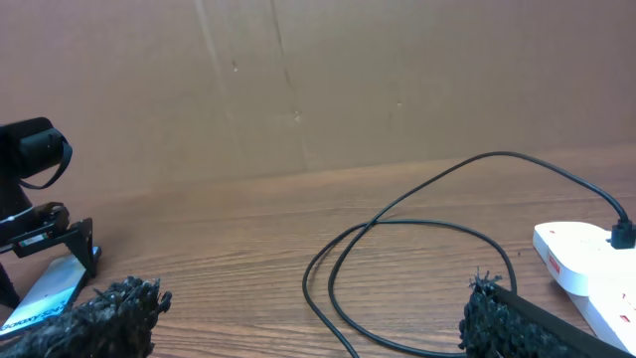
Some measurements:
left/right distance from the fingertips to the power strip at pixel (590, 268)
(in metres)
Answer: 0.221 metres right
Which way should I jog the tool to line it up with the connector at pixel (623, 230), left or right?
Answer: right
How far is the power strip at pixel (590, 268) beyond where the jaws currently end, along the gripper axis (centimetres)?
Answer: around 13.3 centimetres
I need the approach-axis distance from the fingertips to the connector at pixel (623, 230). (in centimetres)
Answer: around 14.0 centimetres
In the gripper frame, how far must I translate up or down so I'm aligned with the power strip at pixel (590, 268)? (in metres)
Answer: 0.101 metres down
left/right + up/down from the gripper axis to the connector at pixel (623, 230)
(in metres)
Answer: 0.240 metres right and 0.070 metres down
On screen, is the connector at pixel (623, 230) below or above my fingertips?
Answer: above
